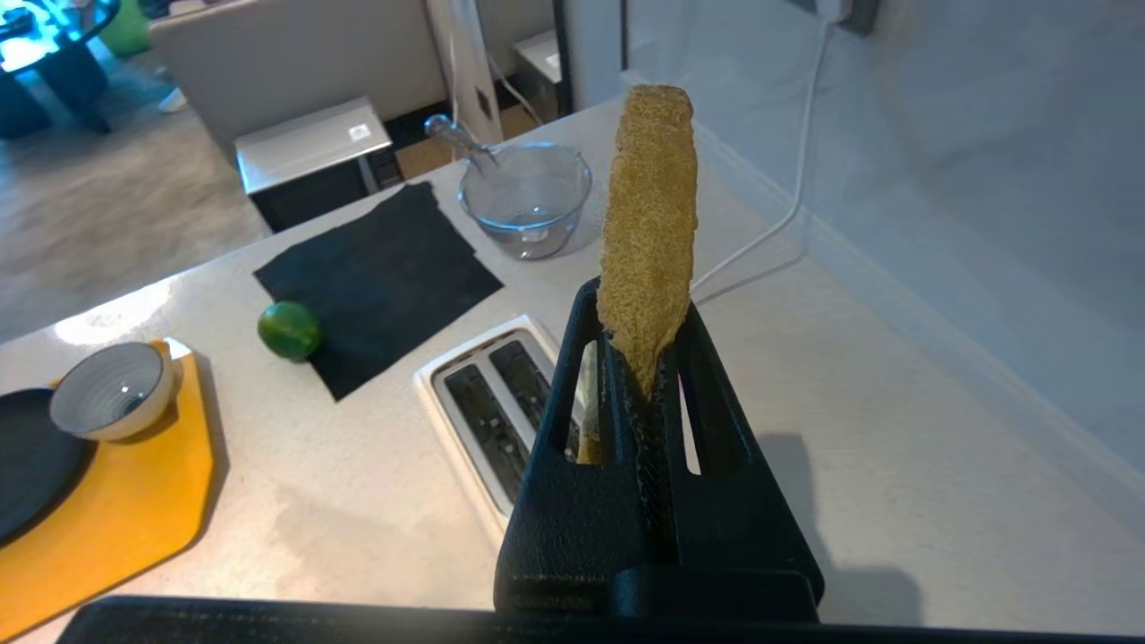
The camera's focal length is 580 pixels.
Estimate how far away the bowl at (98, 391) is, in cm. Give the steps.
Real span ≈ 12.5 cm
Opposite edges: (55, 391), (173, 391)
Span in pixels = 173 - 55 = 118 px
Depth = focal length * real span / span in pixels = 580 * 12.5 / 118 = 61.4 cm
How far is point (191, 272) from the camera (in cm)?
81.0
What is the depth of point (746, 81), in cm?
72.7
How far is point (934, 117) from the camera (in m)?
0.526
